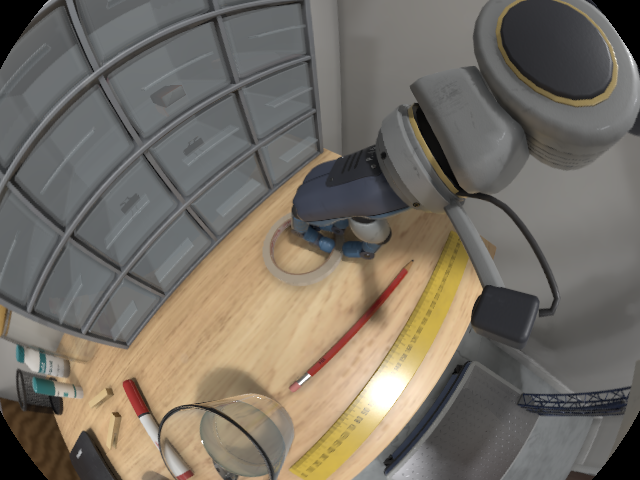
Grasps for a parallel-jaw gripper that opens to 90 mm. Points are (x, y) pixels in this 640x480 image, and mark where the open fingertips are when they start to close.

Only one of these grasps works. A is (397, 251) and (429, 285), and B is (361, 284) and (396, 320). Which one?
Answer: B

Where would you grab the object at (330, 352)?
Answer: [[347, 314], [371, 335]]

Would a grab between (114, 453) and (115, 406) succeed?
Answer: Yes

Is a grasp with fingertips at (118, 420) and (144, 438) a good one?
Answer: No

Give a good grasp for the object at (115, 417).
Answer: [[106, 416], [126, 443]]

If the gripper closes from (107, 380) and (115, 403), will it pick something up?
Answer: Yes

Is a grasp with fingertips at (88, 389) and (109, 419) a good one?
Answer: No

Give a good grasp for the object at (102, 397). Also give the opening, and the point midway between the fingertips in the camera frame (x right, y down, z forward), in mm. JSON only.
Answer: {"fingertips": [[99, 389], [106, 409]], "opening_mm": 33, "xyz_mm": [-307, 225, 134]}

